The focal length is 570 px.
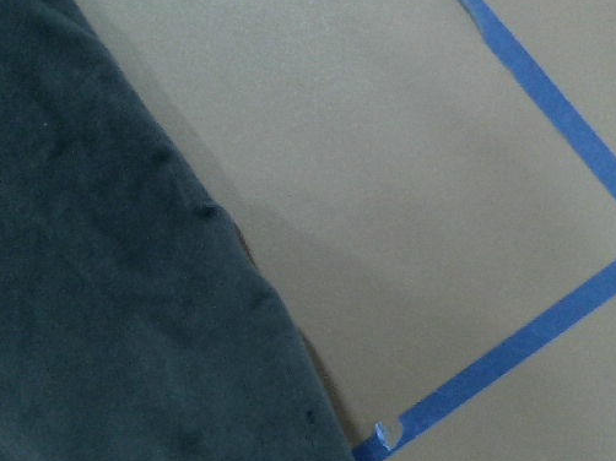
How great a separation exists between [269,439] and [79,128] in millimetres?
148

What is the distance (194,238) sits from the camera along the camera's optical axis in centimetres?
22.4

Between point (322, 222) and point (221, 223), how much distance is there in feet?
0.130

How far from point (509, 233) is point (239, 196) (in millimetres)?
108

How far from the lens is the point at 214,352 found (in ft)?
0.702

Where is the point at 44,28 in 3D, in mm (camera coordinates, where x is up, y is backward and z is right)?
(86, -248, -112)

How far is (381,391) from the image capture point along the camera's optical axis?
0.216 metres

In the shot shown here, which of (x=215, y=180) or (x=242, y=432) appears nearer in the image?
(x=242, y=432)

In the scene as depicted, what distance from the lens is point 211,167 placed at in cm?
23.8

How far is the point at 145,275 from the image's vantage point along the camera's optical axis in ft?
0.738

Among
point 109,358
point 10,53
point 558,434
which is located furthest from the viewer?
point 10,53

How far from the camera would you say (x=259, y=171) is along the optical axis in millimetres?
234

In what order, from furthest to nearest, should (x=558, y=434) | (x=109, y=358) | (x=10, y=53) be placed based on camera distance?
1. (x=10, y=53)
2. (x=109, y=358)
3. (x=558, y=434)

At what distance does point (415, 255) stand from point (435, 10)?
0.099m

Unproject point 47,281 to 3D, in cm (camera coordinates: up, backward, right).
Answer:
(-2.1, -23.4, -10.6)

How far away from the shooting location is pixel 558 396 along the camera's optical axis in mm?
204

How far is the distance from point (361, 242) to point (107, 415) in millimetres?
119

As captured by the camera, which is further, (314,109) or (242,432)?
(314,109)

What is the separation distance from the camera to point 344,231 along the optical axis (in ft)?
0.738

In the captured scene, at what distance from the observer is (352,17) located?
0.234 meters

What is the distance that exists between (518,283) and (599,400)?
51 millimetres

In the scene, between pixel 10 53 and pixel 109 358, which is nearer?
pixel 109 358

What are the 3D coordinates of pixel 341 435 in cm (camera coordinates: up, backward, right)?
(-7.2, -19.5, 1.2)
